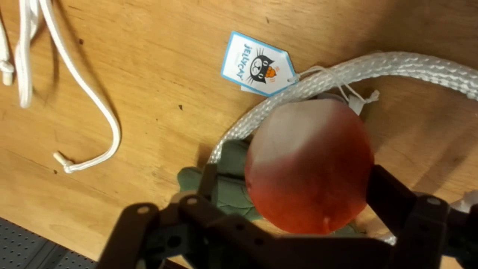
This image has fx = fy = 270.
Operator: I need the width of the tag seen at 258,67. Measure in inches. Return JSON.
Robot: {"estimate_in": 1.4}
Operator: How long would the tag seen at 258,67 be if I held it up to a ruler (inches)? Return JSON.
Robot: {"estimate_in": 2.0}
